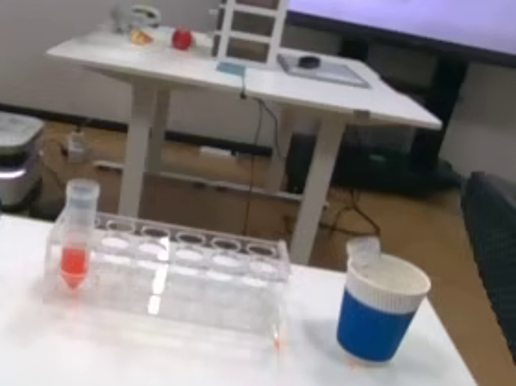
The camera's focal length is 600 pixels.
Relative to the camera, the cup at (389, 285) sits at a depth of 58.4 cm.
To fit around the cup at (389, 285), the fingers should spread 6.5 cm.
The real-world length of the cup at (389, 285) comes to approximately 10.2 cm.
